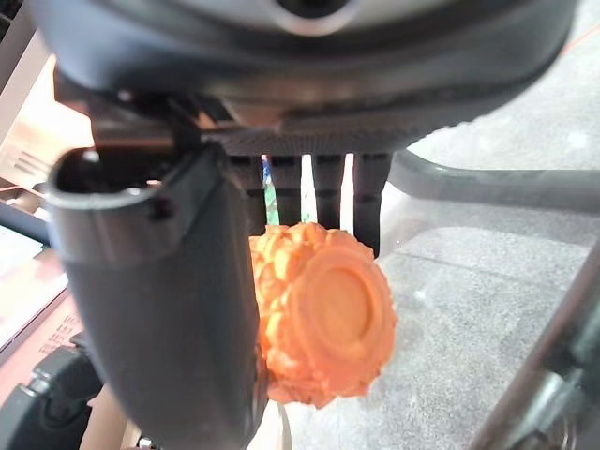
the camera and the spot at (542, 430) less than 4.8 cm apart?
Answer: Nope.
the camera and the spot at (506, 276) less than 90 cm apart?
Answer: Yep.
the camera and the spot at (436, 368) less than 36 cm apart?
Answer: Nope.
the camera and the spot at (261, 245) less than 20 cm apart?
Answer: Yep.
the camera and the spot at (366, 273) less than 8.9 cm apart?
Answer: Nope.
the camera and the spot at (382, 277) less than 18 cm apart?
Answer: Yep.
